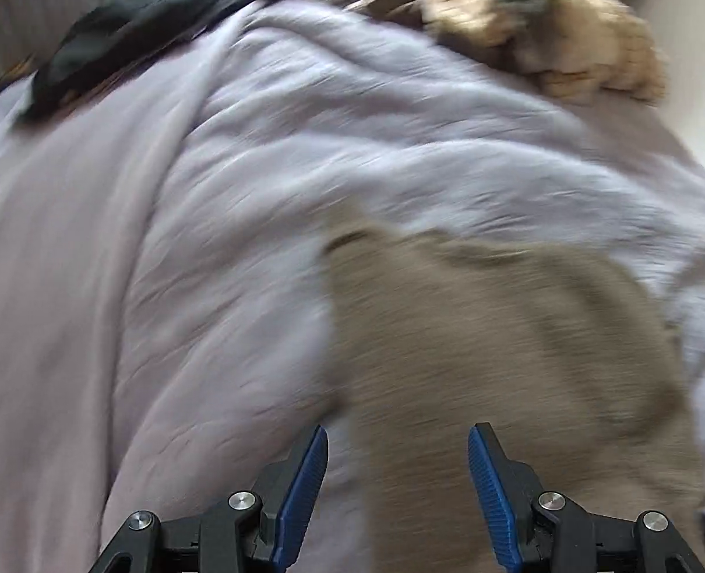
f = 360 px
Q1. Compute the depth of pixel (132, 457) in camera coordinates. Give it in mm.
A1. Roughly 171 millimetres.

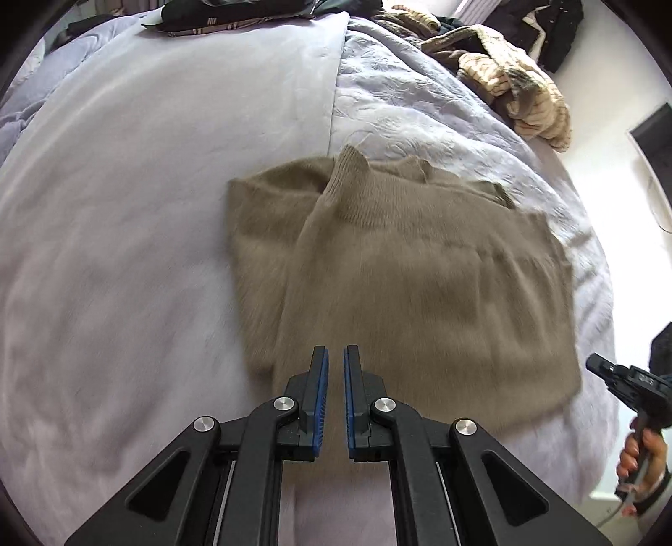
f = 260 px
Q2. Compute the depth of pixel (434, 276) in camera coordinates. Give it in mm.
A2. Roughly 215 millimetres.

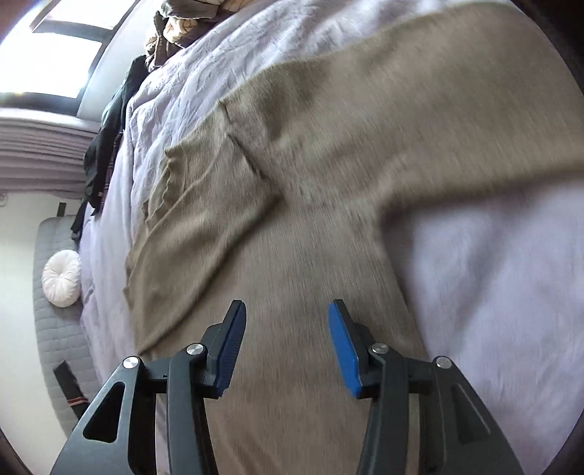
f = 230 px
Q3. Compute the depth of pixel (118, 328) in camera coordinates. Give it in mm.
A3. Roughly 410 millimetres.

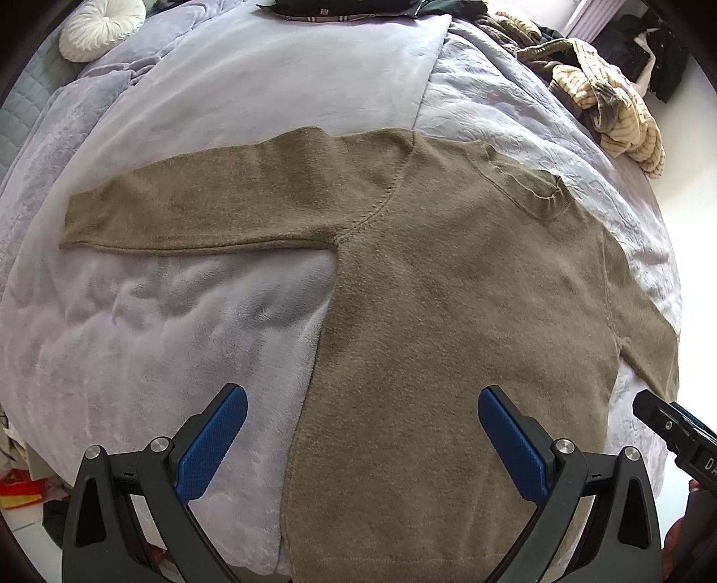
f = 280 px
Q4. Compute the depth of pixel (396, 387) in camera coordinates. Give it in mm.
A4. Roughly 239 millimetres.

